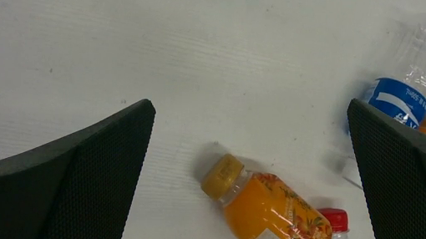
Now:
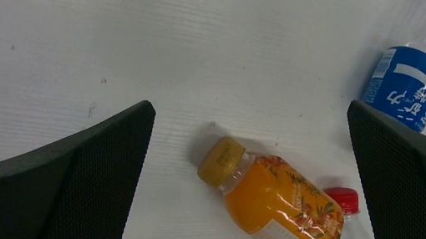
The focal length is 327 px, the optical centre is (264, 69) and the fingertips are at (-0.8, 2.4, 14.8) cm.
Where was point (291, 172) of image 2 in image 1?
[285, 188]
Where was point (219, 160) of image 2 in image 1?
[220, 174]
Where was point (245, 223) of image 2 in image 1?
[241, 233]
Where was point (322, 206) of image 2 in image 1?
[312, 219]
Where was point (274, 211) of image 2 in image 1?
[268, 222]
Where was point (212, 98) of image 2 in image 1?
[216, 120]
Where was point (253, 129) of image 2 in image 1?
[252, 150]
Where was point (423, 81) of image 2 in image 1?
[402, 108]
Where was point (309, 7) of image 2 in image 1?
[303, 42]
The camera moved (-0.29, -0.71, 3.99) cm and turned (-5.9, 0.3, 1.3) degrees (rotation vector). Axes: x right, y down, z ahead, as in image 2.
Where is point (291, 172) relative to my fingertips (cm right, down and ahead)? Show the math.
Same point in image 1: (285, 188)
Lens distortion: small
Corrected for the turn = (285, 188) rotated by (5.9, -0.3, -1.3) degrees = (285, 151)
Shift in y = 151 - 172 = -21 px
Pixels from centre = 151 - 69 = 82 px
Depth = (focal length * move down - pixels from centre * move ahead) / shift = (327 * (-0.71) - 82 * 3.99) / (-21) = (-232.17 - 327.18) / (-21) = -559.35 / (-21) = 26.6 cm
Right of the camera = (x - centre x) * depth / focal length = (291 - 264) * 26.6 / 327 = 2.2 cm
Down from the camera = (y - centre y) * depth / focal length = (172 - 69) * 26.6 / 327 = 8.4 cm
From the fingertips = (right, down, depth) - fingertips = (2.2, 8.4, 26.6) - (-0.8, 2.4, 14.8) = (3.0, 6.0, 11.8) cm
Between the fingers? no
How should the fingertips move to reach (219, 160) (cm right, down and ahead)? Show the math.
Same point in image 1: (220, 174)
Lens distortion: small
Corrected for the turn = (220, 174) rotated by (5.9, -0.3, -1.3) degrees = (221, 139)
Shift in y = 139 - 160 = -21 px
Pixels from centre = 139 - 69 = 70 px
Depth = (focal length * move down - pixels from centre * move ahead) / shift = (327 * (-0.71) - 70 * 3.99) / (-21) = (-232.17 - 279.3) / (-21) = -511.47 / (-21) = 24.4 cm
Right of the camera = (x - centre x) * depth / focal length = (219 - 264) * 24.4 / 327 = -3.4 cm
Down from the camera = (y - centre y) * depth / focal length = (160 - 69) * 24.4 / 327 = 6.8 cm
From the fingertips = (right, down, depth) - fingertips = (-3.4, 6.8, 24.4) - (-0.8, 2.4, 14.8) = (-2.6, 4.4, 9.6) cm
Between the fingers? no
